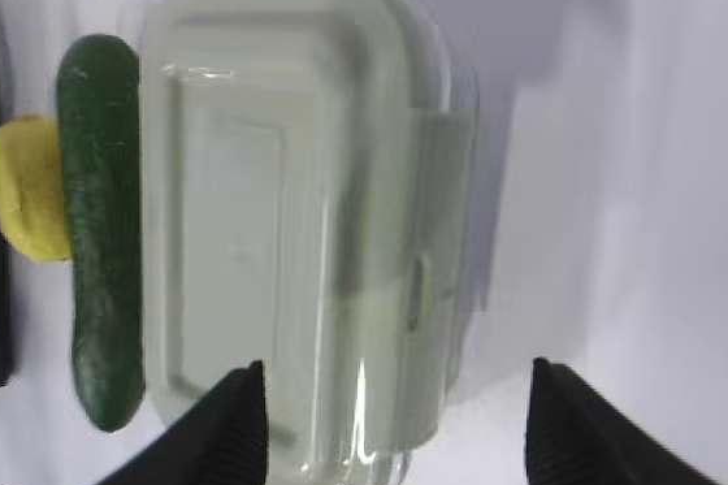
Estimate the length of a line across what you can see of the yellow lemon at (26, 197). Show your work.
Real size ≈ 6.4 cm
Opposite edges: (18, 119), (34, 260)
Size in pixels = sqrt((34 - 18)^2 + (260 - 119)^2) = 142 px
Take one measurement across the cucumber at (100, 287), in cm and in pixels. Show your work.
Real size ≈ 16.7 cm
Opposite edges: (96, 35), (103, 429)
Size in pixels = sqrt((103 - 96)^2 + (429 - 35)^2) = 394 px
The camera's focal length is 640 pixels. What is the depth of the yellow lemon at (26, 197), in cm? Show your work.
Distance from the camera = focal length * real size / size in pixels = 640 * 6.4 / 142 = 28.8 cm
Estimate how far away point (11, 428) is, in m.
0.42
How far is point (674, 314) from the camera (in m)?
0.17
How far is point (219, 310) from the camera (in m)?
0.18
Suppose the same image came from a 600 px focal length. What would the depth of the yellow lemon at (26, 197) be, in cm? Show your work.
Distance from the camera = focal length * real size / size in pixels = 600 * 6.4 / 142 = 27.0 cm
